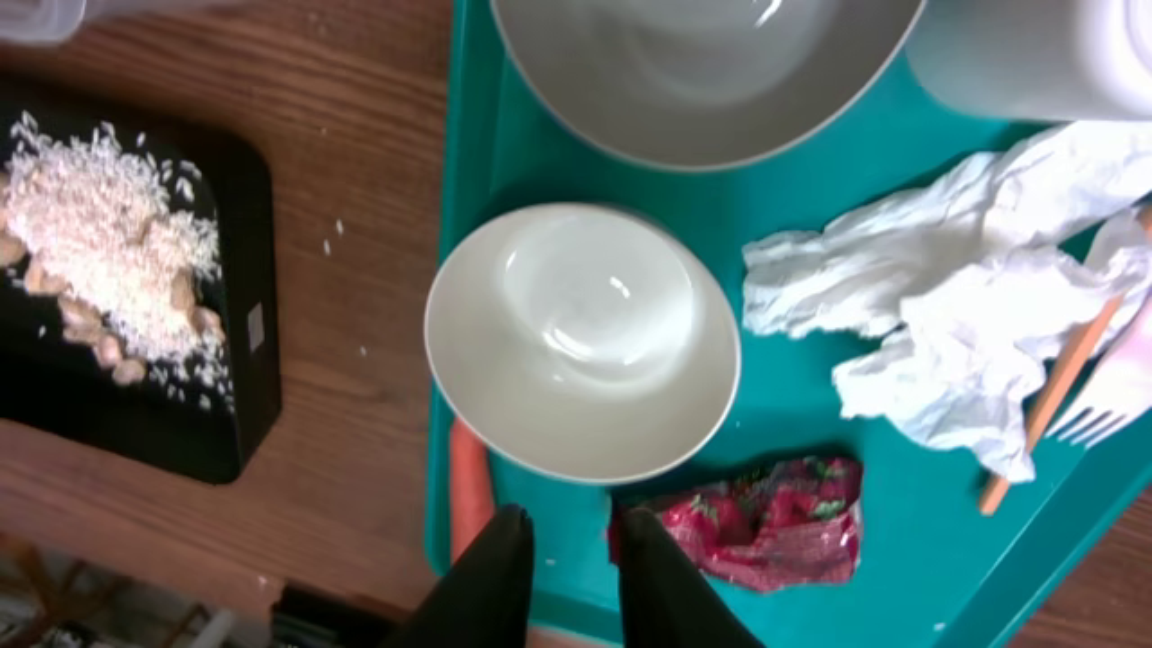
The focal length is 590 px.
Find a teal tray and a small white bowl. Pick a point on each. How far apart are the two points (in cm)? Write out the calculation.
Teal tray: at (958, 575), depth ≈ 28.9 cm
Small white bowl: at (582, 335), depth ≈ 25.8 cm
Offset across the image ≈ 22.3 cm
Depth offset = 28.9 − 25.8 = 3.1 cm
Distance = √(offset across the image² + depth offset²) = √(22.3² + 3.1²) = 22.5 cm
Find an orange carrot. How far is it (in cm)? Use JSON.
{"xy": [470, 479], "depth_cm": 30.2}
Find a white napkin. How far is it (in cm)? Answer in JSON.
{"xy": [974, 240], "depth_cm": 20.1}
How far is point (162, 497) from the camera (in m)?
0.393
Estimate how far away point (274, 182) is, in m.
0.266
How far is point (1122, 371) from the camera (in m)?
0.216
